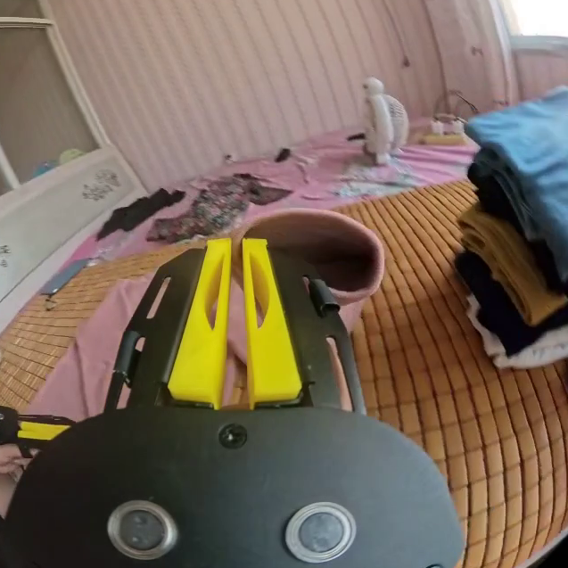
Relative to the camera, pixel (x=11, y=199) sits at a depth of 874 millimetres.
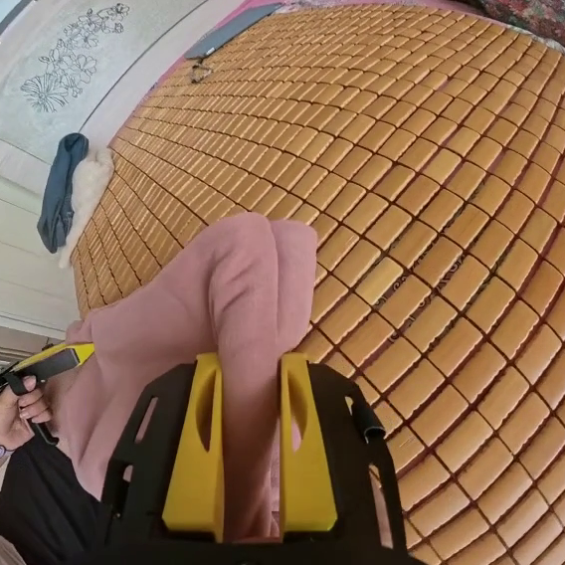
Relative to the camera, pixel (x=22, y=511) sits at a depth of 204 millimetres.
